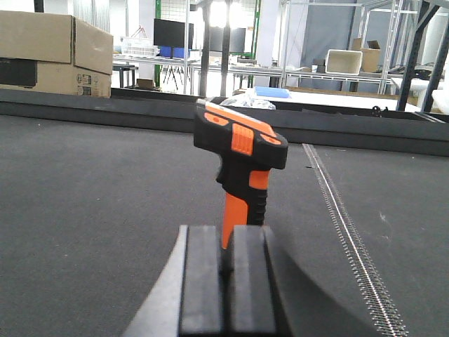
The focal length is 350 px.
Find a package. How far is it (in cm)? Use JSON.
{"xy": [52, 53], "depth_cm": 98.7}
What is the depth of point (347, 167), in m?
0.774
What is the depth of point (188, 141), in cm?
90.3
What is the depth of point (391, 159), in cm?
85.4
